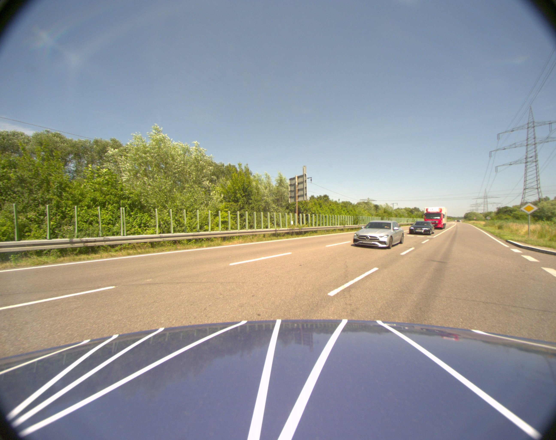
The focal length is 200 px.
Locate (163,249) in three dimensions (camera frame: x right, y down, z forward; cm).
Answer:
(-562, 134, 946)

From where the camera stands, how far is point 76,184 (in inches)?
383

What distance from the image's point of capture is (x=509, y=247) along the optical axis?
1226 cm

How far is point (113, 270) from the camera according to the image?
20.1 ft

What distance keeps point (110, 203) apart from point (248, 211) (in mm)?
8614

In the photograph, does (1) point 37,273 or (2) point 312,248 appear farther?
(2) point 312,248

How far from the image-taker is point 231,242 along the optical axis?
40.9 ft

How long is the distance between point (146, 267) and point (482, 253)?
1501 centimetres

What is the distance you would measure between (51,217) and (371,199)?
42058 millimetres

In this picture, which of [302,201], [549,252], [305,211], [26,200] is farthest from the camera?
[305,211]

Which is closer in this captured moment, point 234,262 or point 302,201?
point 234,262

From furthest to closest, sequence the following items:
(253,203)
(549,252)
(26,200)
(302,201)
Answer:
(302,201) > (253,203) > (549,252) > (26,200)

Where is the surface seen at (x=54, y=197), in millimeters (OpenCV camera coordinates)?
(-10023, -1078, 8716)

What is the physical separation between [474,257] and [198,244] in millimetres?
13318

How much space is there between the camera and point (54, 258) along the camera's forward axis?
6922 millimetres

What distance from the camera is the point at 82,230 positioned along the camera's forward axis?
8606 millimetres

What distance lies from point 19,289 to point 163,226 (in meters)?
6.87

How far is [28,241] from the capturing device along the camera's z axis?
6.66 meters

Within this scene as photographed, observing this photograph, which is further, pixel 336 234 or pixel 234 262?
pixel 336 234

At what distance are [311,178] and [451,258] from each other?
26.0 metres

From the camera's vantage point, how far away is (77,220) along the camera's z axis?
8742mm

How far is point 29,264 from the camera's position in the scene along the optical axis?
6.19 m

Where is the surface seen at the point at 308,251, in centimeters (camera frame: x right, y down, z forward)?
(144, 144, 958)
